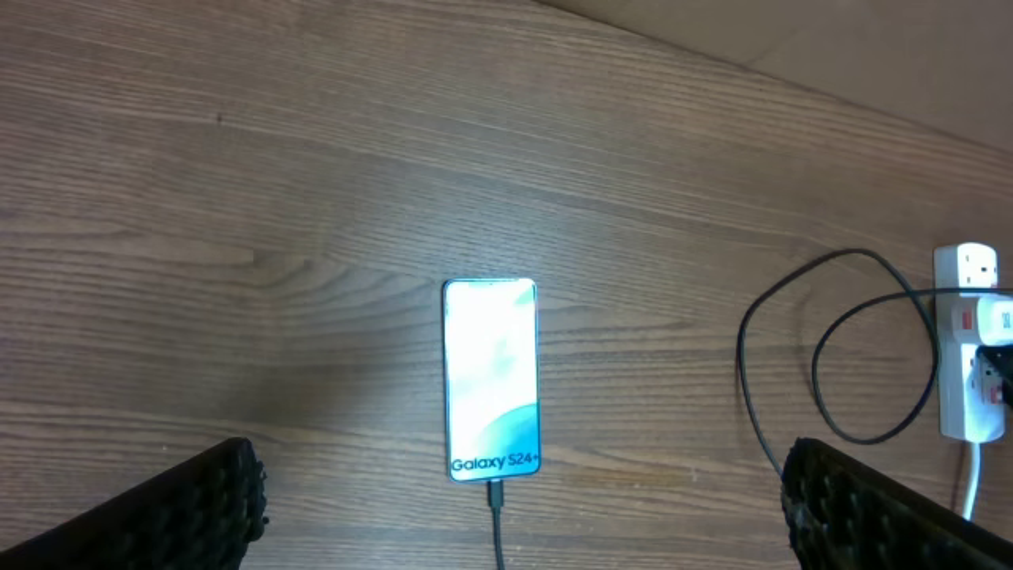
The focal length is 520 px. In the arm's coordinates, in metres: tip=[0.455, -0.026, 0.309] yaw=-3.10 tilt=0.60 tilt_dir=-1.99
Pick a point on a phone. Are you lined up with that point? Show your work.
Phone: at (491, 306)
Where the gripper would land, going straight down: (386, 357)
Offset right in the image ~ 0.081 m
Offset up in the image ~ 0.041 m
Image right, in the arm's axes = (cos(yaw), sin(yaw)) = (cos(-3.10), sin(-3.10)) = (-0.999, -0.042)
Image up, in the arm's axes = (-sin(yaw), cos(yaw)) = (0.042, -0.999)
Move = offset right * image right + offset up * image up = 0.081 * (-0.999, -0.042) + 0.041 * (0.042, -0.999) = (-0.079, -0.044) m
Goal = tip + move = (0.455, -0.026) + (-0.079, -0.044) = (0.376, -0.070) m
Distance to move = sqrt((-0.079)**2 + (-0.044)**2) = 0.090 m
Lined up (within 0.02 m)? 0.090 >= 0.02, so no
